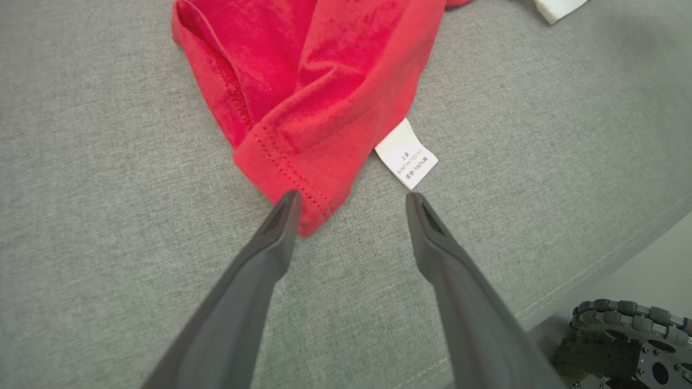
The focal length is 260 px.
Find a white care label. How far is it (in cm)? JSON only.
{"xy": [409, 160], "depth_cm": 14.4}
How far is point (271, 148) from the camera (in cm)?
11.0
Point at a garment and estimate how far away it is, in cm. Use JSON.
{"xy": [308, 65], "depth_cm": 12.1}
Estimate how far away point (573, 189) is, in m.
0.162
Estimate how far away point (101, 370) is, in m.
0.100
